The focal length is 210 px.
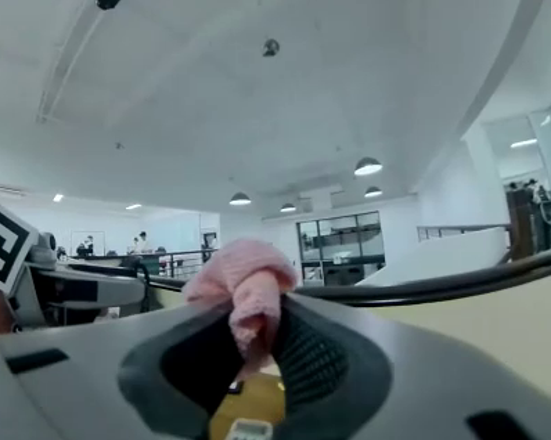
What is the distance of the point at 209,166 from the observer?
500.9 centimetres

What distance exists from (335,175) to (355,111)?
248.6 centimetres

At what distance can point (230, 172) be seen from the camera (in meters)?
5.32

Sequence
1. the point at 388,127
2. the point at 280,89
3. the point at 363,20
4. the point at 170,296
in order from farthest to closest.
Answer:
the point at 388,127 → the point at 280,89 → the point at 363,20 → the point at 170,296

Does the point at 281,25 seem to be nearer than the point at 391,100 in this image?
Yes

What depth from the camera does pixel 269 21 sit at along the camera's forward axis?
177.1 centimetres

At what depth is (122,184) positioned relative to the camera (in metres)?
3.53

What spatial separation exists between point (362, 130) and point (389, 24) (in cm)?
226.1

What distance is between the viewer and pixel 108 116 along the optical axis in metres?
2.79

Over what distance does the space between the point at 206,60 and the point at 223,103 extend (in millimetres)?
846

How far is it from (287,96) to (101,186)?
12.520ft

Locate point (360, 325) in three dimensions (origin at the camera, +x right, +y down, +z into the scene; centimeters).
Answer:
(3.0, 3.8, 7.0)

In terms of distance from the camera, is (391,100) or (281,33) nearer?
(281,33)

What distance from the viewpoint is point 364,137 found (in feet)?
13.62

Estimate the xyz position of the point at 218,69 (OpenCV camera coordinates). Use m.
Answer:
(-0.786, -2.061, 2.364)

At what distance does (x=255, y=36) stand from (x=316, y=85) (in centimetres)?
124.3

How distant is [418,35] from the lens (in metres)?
1.65

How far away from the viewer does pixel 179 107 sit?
2.94 m

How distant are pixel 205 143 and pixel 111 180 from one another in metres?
2.06

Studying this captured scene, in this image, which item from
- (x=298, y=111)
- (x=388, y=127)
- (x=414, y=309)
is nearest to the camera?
(x=414, y=309)

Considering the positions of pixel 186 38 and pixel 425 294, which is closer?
pixel 425 294

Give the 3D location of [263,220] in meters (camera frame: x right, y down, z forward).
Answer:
(-0.402, 0.031, 7.195)

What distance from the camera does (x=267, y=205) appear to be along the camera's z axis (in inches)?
275.49
